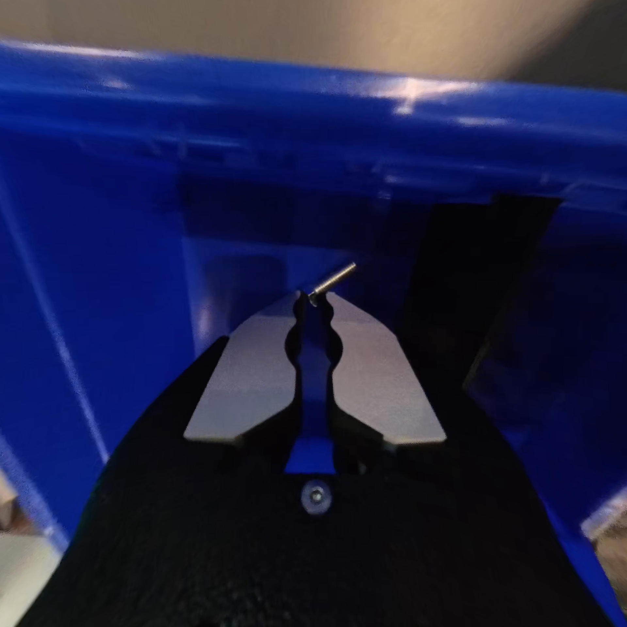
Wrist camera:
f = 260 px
Measured from the camera, the surface at [7, 606] is 35.2 cm away.
Along the camera's viewing axis, the surface at [67, 312] is 8.7 cm out.
Comparing the surface at [162, 263] and the surface at [42, 559], the more distant object is the surface at [42, 559].
